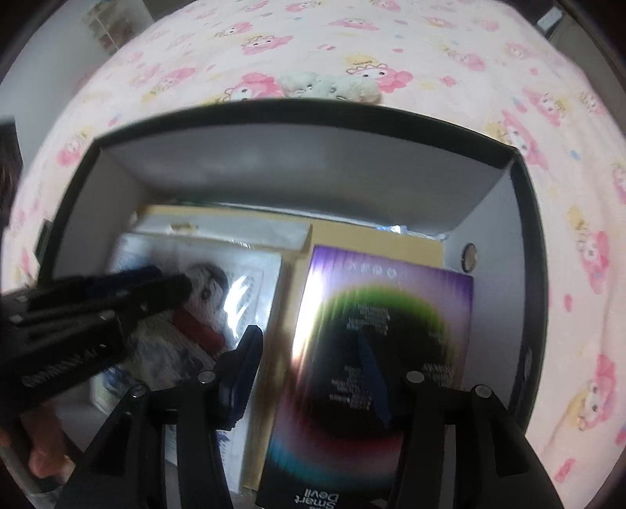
The estimated distance from the purple box at pixel (391, 313) to the cream plush toy at pixel (333, 86) is 21.0 cm.
Along the camera's viewing axis, the point at (405, 275) is 12.8 cm out.
The purple box at pixel (391, 313) appears at a camera distance of 12.4 cm.
The range from the camera to the cream plush toy at pixel (333, 86) is 18.6 cm.
In this image, the depth of the point at (304, 142) is roughly 11.5 cm.
The camera depth at the point at (188, 218) is 17.1 cm.
